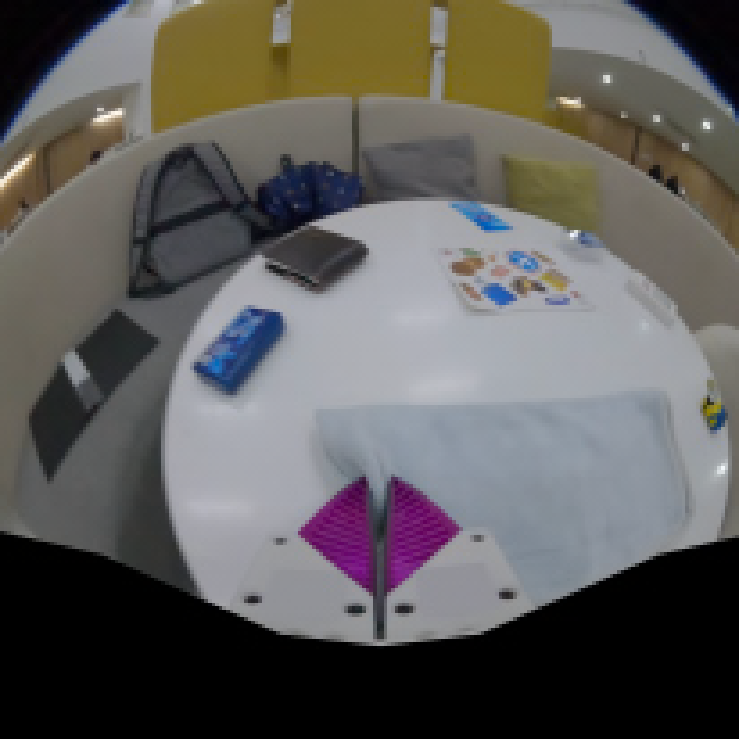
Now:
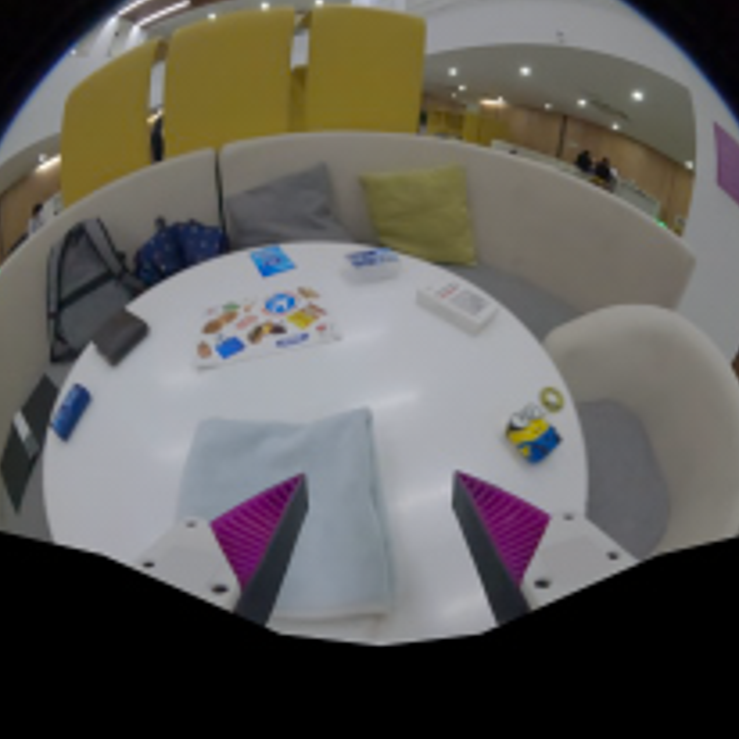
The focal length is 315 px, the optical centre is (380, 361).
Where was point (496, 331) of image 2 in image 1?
[677, 328]
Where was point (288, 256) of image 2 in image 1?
[497, 216]
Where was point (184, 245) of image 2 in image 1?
[318, 188]
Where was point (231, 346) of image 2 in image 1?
[498, 293]
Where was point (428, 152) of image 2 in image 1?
[565, 147]
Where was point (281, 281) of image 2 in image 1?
[508, 239]
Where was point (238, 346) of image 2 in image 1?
[506, 295]
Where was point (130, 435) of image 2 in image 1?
[399, 385]
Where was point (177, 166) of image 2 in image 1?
[309, 107]
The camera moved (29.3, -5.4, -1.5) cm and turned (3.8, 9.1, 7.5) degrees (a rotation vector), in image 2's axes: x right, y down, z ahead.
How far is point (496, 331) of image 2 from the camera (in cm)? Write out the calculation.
Match in image 1: (677, 328)
Lens distortion: too large to triangulate
Depth by eye ≈ 47.8 cm
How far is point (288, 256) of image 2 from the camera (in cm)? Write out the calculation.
Match in image 1: (497, 216)
Lens distortion: too large to triangulate
Depth by eye ≈ 60.8 cm
